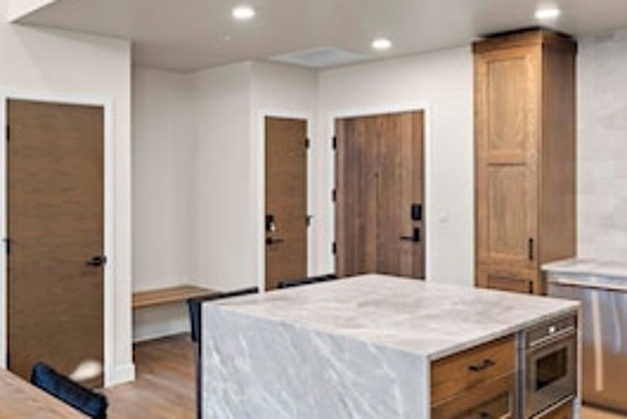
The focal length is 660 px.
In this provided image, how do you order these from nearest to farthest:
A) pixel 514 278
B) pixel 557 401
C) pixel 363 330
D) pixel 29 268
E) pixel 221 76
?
pixel 363 330, pixel 557 401, pixel 29 268, pixel 514 278, pixel 221 76

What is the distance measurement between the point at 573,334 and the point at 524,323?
56 centimetres

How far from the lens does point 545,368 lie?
3.03m

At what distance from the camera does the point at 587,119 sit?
5376 mm

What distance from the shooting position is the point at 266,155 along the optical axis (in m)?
6.09

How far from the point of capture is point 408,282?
3.64 meters

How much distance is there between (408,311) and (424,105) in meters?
3.40

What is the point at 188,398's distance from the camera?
14.3 feet

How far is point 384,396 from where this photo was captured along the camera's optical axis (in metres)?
2.30

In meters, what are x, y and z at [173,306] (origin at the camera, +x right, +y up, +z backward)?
(-1.37, -0.94, -6.20)

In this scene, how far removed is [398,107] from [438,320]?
3658 millimetres

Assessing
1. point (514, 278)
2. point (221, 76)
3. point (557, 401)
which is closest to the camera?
point (557, 401)

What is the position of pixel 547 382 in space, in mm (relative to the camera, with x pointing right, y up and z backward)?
(923, -722, -3060)

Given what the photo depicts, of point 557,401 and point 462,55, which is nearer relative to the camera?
point 557,401

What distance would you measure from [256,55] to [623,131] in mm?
2748

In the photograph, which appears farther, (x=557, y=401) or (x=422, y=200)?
(x=422, y=200)

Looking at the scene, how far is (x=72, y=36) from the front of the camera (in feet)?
14.2

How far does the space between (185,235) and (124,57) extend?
7.09 feet

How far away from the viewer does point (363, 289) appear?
3380mm

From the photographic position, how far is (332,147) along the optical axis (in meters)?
6.65

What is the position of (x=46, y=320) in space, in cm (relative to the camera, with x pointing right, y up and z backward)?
(-180, -76, -416)

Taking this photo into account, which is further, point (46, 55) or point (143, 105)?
point (143, 105)

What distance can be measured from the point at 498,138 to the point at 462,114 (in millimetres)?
648
